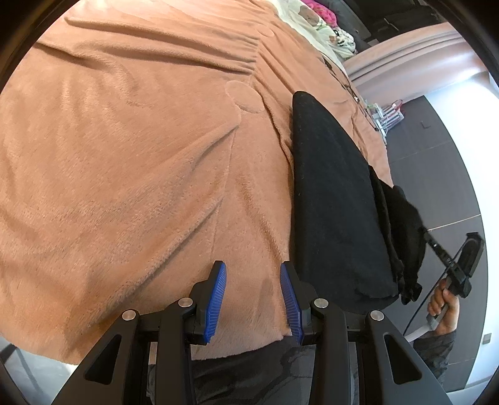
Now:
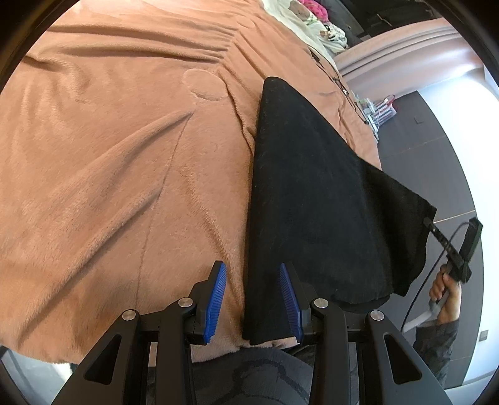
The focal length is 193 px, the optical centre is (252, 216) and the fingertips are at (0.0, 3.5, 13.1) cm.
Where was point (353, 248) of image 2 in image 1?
[371, 248]
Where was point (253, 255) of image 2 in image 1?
[301, 254]
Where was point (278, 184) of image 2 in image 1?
[316, 192]
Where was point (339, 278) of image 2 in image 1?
[361, 273]
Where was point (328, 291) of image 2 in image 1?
[353, 286]
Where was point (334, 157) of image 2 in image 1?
[352, 166]
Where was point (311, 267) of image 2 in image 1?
[341, 263]
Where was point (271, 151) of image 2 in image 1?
[308, 163]
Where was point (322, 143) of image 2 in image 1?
[343, 154]
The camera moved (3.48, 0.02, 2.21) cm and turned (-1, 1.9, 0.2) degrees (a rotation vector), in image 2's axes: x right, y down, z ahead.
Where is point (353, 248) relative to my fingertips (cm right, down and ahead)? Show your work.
Same point in image 1: (371, 248)
Lens distortion: too large to triangulate
Estimated depth ≈ 21.9 cm
Right of the camera ≈ 12.9 cm
Down from the camera ≈ 4.1 cm
Offset = (right, down, depth) − fingertips = (12.9, 4.1, 21.9) − (0.0, 3.5, 13.1) = (12.9, 0.6, 8.8) cm
Between the fingers? no
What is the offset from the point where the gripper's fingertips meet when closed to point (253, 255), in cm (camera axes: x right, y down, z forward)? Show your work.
Same point in image 1: (301, 254)
Lens distortion: small
Without the rotation = (301, 254) rotated by (1, -1.9, -0.2) degrees = (294, 250)
Shift in x = 294 − 253 = 41 px
Pixels from centre = 294 − 252 = 42 px
Depth = (focal length × move right − pixels from centre × move ahead) ÷ shift = (193 × 3.48 − 42 × 2.21) ÷ 41 = (671.64 − 92.82) ÷ 41 = 578.82 ÷ 41 = 14.1 cm
Right of the camera = (x − centre x) × depth ÷ focal length = (253 − 252) × 14.1 ÷ 193 = 0.1 cm
Down from the camera = (y − centre y) × depth ÷ focal length = (255 − 216) × 14.1 ÷ 193 = 2.8 cm
Offset = (right, down, depth) − fingertips = (0.1, 2.8, 14.1) − (0.0, 3.5, 13.1) = (0.1, -0.7, 1.0) cm
Between the fingers? maybe
